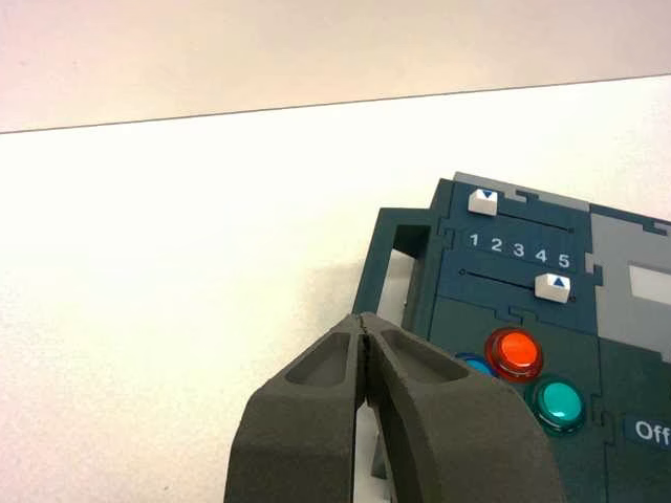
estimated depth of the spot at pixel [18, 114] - 44.1 centimetres.
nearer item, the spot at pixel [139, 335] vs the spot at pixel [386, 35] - The spot at pixel [139, 335].
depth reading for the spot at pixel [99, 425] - 31.1 centimetres.
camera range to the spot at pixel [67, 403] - 31.7 centimetres.
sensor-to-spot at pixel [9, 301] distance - 35.7 centimetres.
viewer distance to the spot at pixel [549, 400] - 24.2 centimetres.
